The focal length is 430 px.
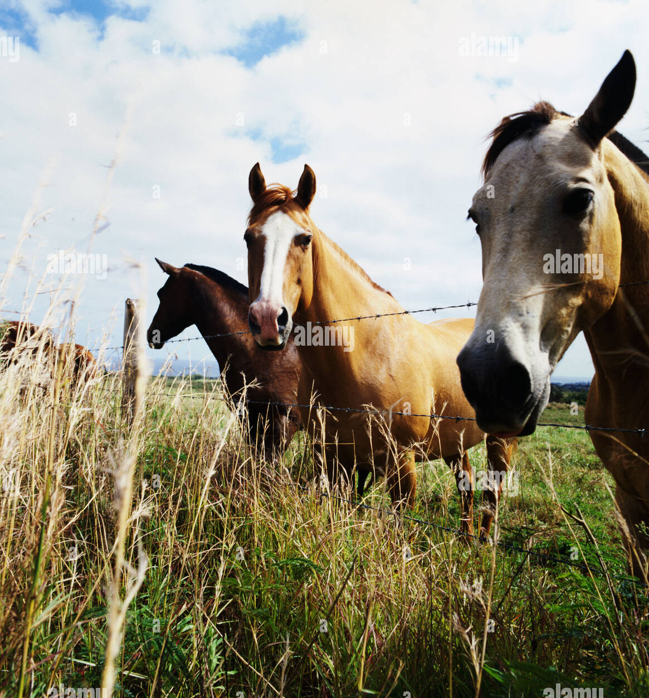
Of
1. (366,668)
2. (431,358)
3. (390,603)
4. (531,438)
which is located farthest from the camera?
(531,438)

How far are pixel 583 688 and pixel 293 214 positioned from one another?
2932mm

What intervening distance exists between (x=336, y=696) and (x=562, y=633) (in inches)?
29.8

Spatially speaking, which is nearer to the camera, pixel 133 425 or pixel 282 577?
pixel 133 425

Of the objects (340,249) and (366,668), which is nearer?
(366,668)

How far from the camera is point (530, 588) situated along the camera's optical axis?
168cm

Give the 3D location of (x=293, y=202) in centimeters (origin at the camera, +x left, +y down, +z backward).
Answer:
(24, -111, -333)

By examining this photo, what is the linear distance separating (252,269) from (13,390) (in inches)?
64.6

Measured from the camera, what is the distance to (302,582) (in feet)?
5.89

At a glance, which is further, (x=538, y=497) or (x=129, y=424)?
(x=538, y=497)

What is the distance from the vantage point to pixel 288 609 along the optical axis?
1724mm

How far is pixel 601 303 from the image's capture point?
5.05 ft

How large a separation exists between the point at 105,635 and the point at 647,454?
6.79 ft

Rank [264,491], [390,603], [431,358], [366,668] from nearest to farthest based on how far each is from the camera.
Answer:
1. [366,668]
2. [390,603]
3. [264,491]
4. [431,358]

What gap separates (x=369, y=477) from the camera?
195 inches

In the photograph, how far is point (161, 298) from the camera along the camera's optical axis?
516 cm

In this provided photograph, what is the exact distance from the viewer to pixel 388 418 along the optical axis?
9.57 ft

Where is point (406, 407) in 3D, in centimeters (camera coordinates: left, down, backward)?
(-58, 41, -305)

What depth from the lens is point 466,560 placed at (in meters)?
2.14

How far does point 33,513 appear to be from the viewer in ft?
5.26

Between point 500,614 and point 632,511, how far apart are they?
74 cm

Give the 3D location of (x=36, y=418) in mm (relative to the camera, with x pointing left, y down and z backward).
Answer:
(1683, 410, -2511)

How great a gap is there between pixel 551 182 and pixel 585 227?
0.63 ft
